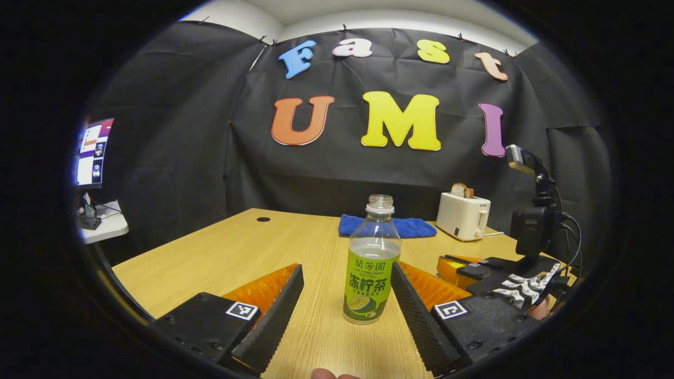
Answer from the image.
Query: Please tell me the depth of the surface at (376, 277) as seen from the camera.
Result: ~0.160 m.
Query: Looking at this photo, what's the depth of the surface at (294, 289)?
Result: ~0.112 m.
Query: In three-dimensional space, how far apart are the surface at (393, 132) and the surface at (241, 217)?
Result: ~0.726 m.
Query: Okay, the surface at (393, 132) versus the surface at (362, 286): which one's closer to the camera?
Result: The surface at (362, 286).
